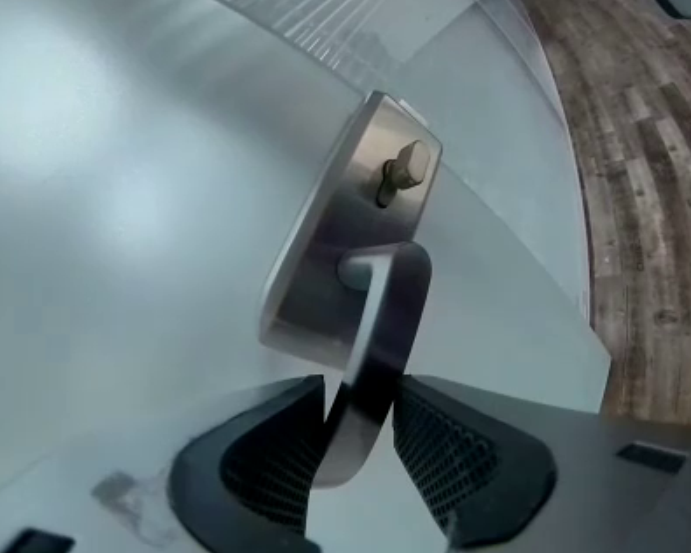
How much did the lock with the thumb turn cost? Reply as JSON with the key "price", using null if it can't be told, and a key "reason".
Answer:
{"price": null, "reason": "The photo does not show what it cost."}
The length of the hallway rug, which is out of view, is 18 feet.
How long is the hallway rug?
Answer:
The hallway rug is 18 feet long.
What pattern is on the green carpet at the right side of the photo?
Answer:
There is no green carpet there; the floor at the right is brownish-grey with a wood-plank look.
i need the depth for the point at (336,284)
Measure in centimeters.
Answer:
13.6 cm.
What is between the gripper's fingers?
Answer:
A metal lever handle
